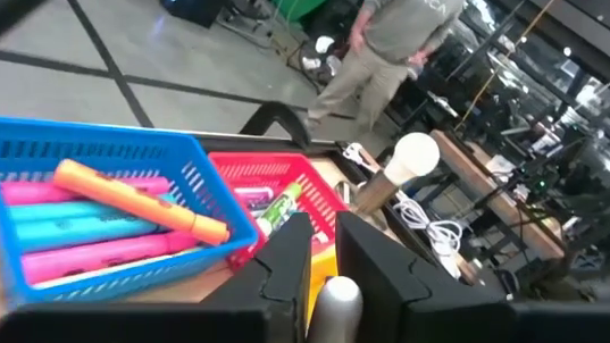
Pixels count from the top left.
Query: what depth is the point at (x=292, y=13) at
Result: roughly 487.2 centimetres
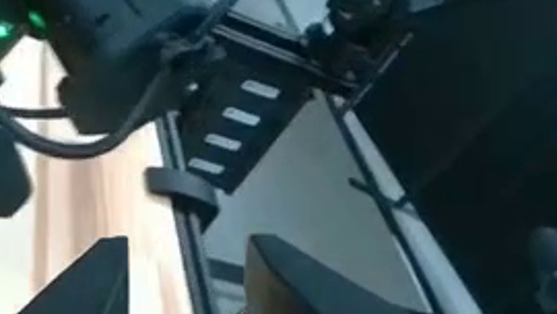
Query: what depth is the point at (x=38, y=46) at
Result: roughly 55.1 centimetres
